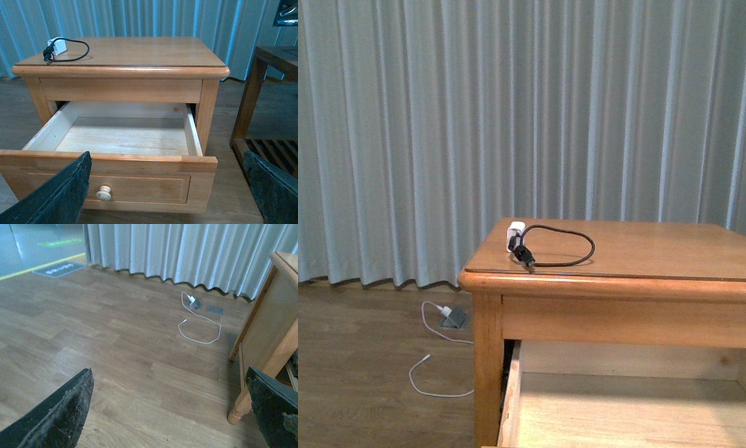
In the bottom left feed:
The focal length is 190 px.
3D distance between the point at column 236, row 313 and the nightstand leg at pixel column 240, row 405 (meters): 0.96
camera range gap the point at column 110, row 281 over the point at column 236, row 313 (meters): 0.30
deeper of the point at column 35, row 409 and the nightstand leg at pixel column 240, row 405: nightstand leg at pixel column 240, row 405
the point at column 213, row 299 depth from viewpoint (meters): 1.56
the point at column 168, row 272 camera distance (meters): 1.71
the point at column 210, row 298 depth from viewpoint (meters): 1.57
distance camera to the point at column 213, row 304 (meters): 1.49
Euclidean distance the point at column 35, row 409 to the point at column 110, row 281 (meters): 1.74
